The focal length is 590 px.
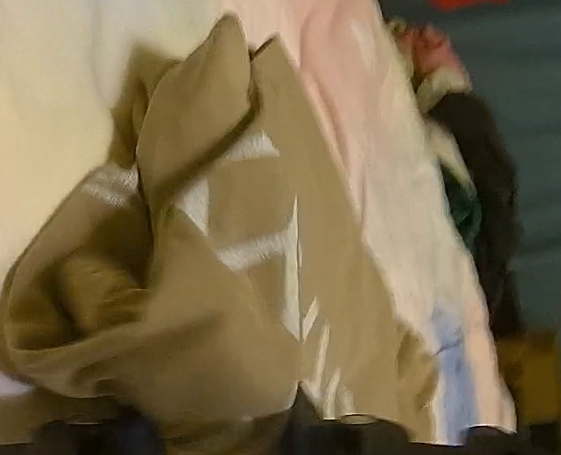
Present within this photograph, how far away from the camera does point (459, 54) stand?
159.8 centimetres

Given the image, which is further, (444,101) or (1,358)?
(444,101)

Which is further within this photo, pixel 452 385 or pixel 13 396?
pixel 452 385

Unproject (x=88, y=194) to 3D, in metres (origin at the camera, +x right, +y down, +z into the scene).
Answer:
(-0.049, -0.009, 0.146)

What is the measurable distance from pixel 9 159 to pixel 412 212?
48.3 cm

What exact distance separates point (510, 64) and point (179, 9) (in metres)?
1.567

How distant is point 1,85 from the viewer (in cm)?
13.3

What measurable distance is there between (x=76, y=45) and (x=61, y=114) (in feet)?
0.087

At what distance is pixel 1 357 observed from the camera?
4.58 inches

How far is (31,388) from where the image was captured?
120mm

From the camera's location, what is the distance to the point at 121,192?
0.153 metres

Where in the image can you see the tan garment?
(209, 272)

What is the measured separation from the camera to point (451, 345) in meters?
0.618

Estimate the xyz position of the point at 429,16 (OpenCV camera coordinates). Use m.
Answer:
(0.423, -0.589, 1.560)

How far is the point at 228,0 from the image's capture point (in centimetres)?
27.6

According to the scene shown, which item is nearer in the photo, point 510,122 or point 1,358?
point 1,358

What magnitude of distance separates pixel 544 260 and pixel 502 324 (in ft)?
0.973

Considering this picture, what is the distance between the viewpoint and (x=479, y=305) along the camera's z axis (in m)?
0.788
